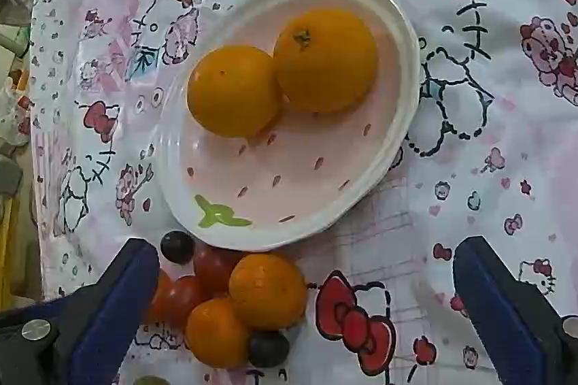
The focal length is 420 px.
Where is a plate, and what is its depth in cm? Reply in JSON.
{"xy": [267, 192], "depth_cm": 26.5}
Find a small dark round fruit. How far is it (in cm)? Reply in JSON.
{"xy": [267, 348], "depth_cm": 20.6}
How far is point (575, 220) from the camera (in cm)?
15.4
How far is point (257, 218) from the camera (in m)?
0.250
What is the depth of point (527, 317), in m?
0.073
